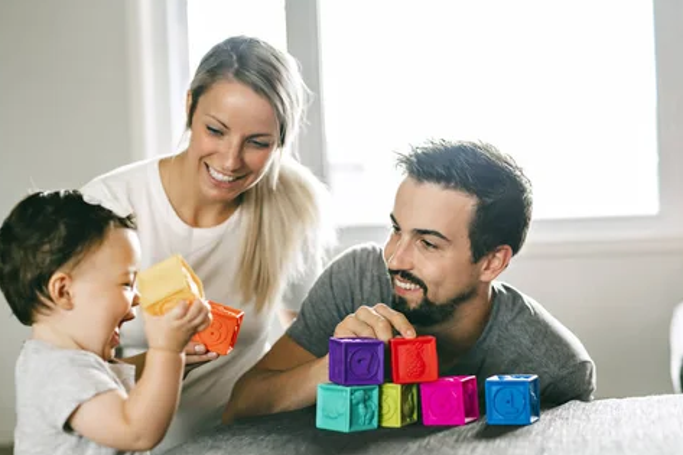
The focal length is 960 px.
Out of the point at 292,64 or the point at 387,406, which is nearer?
the point at 387,406

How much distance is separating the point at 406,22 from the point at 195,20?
0.84 metres

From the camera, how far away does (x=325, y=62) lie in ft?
12.6

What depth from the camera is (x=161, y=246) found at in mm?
2143

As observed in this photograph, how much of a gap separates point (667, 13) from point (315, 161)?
4.73ft

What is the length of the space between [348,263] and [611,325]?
189cm

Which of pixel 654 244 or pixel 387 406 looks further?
pixel 654 244

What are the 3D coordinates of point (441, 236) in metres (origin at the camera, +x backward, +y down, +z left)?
(-1.81, 0.02, -0.19)

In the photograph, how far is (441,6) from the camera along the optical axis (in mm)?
3795

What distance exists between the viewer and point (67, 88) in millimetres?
3602

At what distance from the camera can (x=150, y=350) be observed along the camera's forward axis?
130 centimetres

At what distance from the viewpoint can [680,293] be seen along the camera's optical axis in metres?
3.52

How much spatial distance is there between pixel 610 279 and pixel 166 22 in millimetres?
1937

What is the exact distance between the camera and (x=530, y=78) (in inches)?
149

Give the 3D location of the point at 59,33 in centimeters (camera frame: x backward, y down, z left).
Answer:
(-360, -72, 105)

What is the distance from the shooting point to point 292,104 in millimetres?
2115

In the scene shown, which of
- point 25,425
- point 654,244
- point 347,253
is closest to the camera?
point 25,425

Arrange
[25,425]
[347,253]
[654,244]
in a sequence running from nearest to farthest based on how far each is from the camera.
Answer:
[25,425] → [347,253] → [654,244]

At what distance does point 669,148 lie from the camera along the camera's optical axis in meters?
3.63

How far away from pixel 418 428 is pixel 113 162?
248 cm

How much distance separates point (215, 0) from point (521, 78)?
126cm

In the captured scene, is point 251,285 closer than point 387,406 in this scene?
No

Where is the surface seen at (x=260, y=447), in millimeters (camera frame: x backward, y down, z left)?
(-1222, 281, 103)
